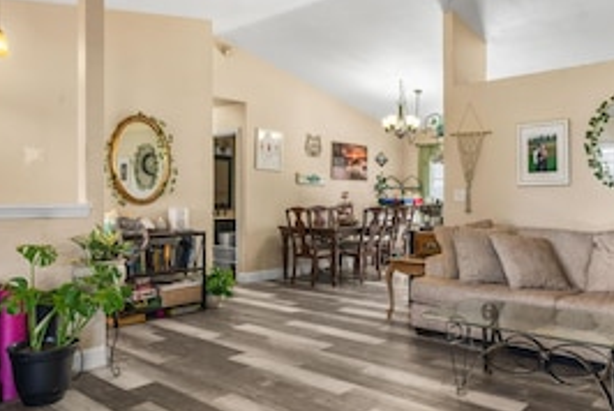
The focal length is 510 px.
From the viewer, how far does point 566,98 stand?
12.5 ft

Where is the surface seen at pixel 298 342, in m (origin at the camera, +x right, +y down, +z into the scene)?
(0.00, 0.98, 3.75)

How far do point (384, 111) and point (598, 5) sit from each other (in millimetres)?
4093

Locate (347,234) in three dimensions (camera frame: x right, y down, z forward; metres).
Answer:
(0.59, 0.34, 6.31)

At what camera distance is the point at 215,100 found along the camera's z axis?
6398 millimetres

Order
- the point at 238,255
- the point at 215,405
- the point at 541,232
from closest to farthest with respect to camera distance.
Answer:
1. the point at 215,405
2. the point at 541,232
3. the point at 238,255

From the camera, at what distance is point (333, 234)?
613 centimetres

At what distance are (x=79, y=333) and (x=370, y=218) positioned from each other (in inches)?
172

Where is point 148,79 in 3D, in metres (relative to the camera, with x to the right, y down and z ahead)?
(-1.41, -1.21, 5.14)

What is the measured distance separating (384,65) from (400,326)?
3586 millimetres

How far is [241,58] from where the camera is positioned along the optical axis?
632 centimetres

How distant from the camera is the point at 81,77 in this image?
11.6 ft

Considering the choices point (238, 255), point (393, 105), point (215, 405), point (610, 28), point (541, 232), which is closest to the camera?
point (215, 405)

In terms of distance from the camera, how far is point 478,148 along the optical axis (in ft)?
14.5

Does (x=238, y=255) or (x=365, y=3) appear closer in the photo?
(x=365, y=3)

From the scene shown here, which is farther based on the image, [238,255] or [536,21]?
[238,255]

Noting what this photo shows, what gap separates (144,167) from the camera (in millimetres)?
5182

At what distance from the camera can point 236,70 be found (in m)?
6.27

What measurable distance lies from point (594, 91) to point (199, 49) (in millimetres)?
3737

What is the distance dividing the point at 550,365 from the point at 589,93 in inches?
84.9

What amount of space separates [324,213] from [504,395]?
4409mm

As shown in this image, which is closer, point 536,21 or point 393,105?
point 536,21

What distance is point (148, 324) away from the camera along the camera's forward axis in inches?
181
